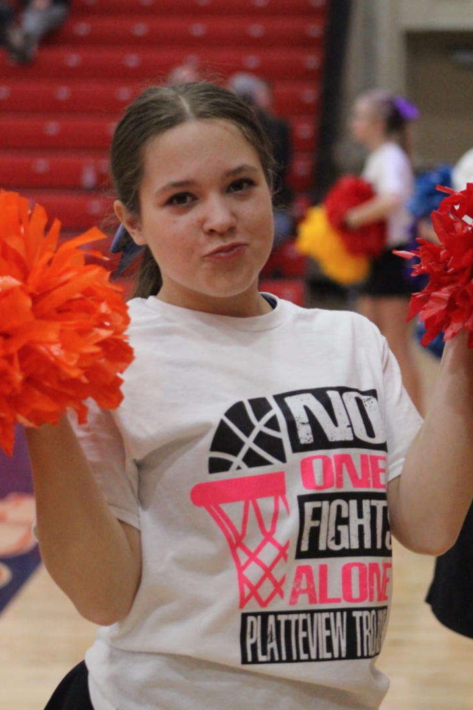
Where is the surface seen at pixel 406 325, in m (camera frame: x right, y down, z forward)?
(0.77, -0.13, 8.78)

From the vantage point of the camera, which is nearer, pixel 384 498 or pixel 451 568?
pixel 384 498

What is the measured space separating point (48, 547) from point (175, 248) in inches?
16.3

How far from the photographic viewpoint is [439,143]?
20863 millimetres

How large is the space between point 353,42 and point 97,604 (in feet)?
57.1

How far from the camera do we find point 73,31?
19.3 metres

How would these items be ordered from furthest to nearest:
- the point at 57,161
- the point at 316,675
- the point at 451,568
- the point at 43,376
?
the point at 57,161
the point at 451,568
the point at 316,675
the point at 43,376

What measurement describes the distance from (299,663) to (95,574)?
27 cm

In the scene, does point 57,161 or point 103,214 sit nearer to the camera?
point 103,214

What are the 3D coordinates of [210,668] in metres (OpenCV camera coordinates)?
(-0.03, 0.35, 2.19)

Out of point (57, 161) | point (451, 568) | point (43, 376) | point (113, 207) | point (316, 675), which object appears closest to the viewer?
point (43, 376)

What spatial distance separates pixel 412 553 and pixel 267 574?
454 cm

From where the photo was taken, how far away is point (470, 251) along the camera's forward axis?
203 centimetres

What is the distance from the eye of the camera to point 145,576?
7.28ft

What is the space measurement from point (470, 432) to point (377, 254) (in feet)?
22.5

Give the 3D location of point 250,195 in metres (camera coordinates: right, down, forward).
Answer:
(0.02, -0.19, 2.30)

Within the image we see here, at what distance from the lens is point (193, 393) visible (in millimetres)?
2285

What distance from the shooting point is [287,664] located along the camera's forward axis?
2187 millimetres

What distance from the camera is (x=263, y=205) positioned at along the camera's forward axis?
7.59 feet

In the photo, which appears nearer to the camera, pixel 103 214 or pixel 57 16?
pixel 103 214

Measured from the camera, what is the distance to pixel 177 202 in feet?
7.54

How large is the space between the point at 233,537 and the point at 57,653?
3.18 metres

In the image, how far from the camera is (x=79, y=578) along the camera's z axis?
2.09m
